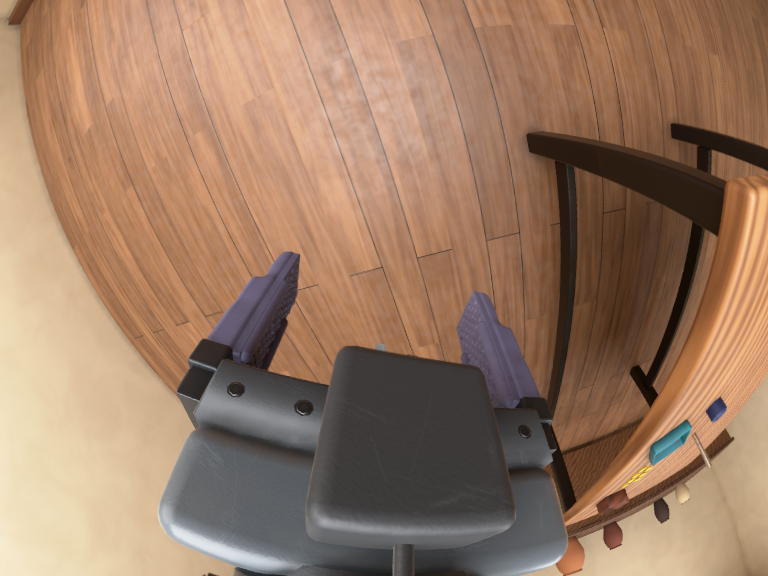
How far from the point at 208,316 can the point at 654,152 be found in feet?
6.99

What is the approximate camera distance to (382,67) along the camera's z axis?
689mm

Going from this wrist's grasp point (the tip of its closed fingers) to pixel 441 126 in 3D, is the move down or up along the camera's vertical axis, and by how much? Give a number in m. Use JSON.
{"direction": "up", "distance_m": 0.499}

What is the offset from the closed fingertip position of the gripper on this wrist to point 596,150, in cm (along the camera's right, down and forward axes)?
(44.6, -29.2, 28.6)

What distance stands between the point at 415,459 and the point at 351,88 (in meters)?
0.94

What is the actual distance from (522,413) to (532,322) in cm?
126.5

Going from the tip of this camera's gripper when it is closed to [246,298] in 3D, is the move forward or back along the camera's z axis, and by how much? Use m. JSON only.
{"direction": "back", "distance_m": 0.052}

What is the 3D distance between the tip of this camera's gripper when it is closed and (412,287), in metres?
0.94

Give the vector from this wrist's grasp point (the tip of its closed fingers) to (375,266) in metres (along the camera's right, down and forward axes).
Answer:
(-0.031, -0.081, 0.894)

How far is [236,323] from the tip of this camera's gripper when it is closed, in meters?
0.08

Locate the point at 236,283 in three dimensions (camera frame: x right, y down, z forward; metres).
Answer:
(-0.622, -0.019, 1.113)

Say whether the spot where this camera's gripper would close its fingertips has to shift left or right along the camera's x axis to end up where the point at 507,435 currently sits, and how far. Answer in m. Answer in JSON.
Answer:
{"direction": "right", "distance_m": 0.034}

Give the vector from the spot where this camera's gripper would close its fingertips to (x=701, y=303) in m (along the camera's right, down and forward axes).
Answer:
(0.446, 0.019, 0.070)

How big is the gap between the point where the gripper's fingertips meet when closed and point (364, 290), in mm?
954

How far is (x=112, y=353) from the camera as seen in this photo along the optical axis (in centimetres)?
122.9

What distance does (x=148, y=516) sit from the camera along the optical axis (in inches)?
38.69

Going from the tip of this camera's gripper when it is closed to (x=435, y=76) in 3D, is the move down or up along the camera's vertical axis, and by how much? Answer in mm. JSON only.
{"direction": "up", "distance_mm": 637}

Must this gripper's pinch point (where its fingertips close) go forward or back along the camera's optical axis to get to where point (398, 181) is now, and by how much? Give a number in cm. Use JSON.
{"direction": "forward", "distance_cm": 72.7}

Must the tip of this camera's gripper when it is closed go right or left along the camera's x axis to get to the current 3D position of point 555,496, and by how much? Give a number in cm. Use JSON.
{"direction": "right", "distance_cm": 4.4}

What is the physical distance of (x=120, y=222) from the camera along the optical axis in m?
0.95
